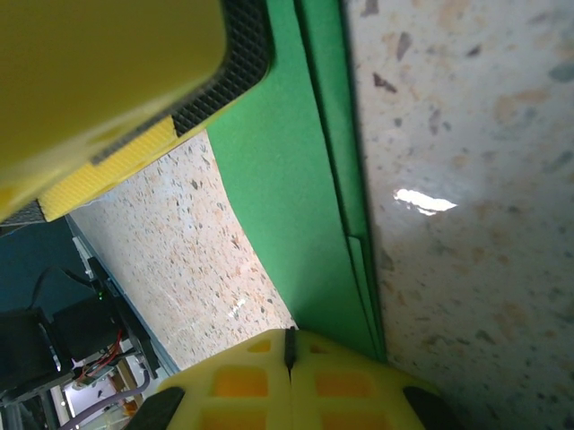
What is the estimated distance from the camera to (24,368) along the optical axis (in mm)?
335

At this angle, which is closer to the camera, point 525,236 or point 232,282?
point 525,236

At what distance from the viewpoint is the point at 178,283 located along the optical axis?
17.8 centimetres

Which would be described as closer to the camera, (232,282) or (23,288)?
(232,282)

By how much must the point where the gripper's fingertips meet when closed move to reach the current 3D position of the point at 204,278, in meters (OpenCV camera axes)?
(-0.035, -0.011, 0.049)

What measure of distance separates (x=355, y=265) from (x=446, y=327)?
1.8 centimetres

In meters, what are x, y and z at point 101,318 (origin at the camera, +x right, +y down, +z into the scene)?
(-0.210, 0.113, 0.392)

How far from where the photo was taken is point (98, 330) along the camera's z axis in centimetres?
38.8

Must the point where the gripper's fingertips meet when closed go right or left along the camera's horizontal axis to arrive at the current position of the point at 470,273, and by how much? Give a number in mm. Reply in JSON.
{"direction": "right", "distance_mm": 24}

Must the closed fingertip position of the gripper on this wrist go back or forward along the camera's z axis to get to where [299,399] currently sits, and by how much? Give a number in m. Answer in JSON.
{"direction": "back", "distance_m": 0.035}

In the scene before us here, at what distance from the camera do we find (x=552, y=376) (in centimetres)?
4.5

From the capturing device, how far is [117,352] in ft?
1.382

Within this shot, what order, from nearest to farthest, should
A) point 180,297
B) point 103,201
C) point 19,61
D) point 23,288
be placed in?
point 19,61
point 180,297
point 103,201
point 23,288

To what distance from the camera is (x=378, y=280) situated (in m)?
0.063

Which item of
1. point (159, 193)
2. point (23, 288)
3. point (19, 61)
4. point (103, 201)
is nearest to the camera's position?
point (19, 61)

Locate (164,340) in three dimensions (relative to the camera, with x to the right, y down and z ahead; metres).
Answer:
(-0.100, 0.099, 0.283)

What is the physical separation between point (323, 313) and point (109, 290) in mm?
403

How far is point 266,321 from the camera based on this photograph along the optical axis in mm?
109

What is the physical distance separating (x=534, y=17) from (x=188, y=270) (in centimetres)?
14.5

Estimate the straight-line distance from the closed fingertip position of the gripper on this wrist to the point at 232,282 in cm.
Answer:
3.5

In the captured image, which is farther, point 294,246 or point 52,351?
point 52,351

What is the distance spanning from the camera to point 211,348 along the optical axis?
176 millimetres

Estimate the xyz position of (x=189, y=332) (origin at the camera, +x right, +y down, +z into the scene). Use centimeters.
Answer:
(-5.7, 6.6, 20.1)

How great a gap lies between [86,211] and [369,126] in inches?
15.32

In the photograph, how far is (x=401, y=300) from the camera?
0.200 feet

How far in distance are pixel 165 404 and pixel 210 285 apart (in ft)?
0.272
